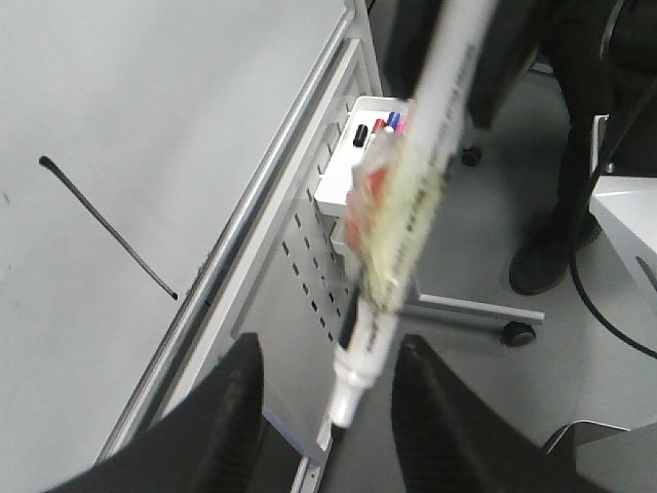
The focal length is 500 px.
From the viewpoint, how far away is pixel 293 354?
60.9 cm

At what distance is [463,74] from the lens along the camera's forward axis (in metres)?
0.121

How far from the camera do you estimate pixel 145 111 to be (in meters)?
0.338

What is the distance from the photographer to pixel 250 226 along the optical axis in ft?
1.583

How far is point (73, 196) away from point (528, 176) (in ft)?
4.615

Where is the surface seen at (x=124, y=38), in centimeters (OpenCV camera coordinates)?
(-12.6, -11.6, 31.6)

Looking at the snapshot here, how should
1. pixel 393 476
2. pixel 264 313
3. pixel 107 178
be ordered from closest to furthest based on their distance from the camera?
1. pixel 107 178
2. pixel 264 313
3. pixel 393 476

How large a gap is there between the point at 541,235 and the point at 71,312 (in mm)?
1253

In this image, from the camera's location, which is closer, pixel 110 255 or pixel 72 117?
pixel 72 117

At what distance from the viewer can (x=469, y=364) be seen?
1.207m

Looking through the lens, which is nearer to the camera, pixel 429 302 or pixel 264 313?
pixel 264 313

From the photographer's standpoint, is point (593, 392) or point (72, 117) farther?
point (593, 392)

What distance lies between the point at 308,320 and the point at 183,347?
26.1 cm

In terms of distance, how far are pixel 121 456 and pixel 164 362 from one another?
0.332m

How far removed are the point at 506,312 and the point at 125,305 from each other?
3.400ft

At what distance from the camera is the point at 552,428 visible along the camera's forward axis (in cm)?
108.3

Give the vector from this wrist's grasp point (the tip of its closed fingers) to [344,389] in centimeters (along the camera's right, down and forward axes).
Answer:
(0.5, 1.6, 3.4)

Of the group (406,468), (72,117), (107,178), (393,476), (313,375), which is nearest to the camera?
(406,468)

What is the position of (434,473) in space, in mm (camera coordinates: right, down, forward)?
(17, 41, 84)

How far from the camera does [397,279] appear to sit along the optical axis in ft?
0.451

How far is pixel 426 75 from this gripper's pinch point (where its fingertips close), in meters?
0.075

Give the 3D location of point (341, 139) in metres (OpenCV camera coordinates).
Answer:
(0.017, -0.120, 0.698)

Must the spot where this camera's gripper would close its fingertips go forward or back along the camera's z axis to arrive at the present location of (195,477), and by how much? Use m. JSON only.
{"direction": "back", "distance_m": 0.054}

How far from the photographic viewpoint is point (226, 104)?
16.59 inches

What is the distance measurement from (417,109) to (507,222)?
1365mm

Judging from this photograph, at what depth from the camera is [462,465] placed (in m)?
0.071

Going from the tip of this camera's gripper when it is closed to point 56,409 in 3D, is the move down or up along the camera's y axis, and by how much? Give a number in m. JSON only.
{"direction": "down", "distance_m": 0.073}
